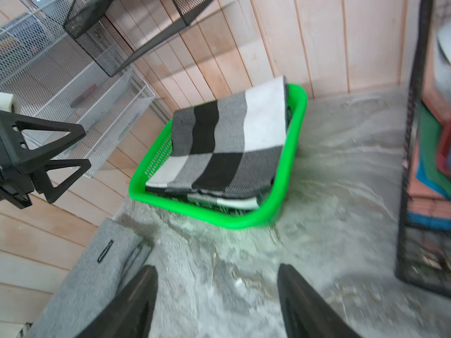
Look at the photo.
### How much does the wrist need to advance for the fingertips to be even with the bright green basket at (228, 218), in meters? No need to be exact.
0.13 m

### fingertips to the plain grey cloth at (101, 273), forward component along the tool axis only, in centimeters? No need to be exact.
20 cm

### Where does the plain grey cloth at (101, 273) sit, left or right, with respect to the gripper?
Left

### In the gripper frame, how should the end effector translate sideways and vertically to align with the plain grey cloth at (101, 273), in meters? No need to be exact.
Left: 0.26 m; down: 0.28 m

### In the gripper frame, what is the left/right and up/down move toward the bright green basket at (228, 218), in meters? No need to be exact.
Right: 0.01 m; down: 0.08 m

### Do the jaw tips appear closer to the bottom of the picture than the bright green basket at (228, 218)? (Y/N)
Y

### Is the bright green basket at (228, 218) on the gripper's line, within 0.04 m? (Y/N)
N

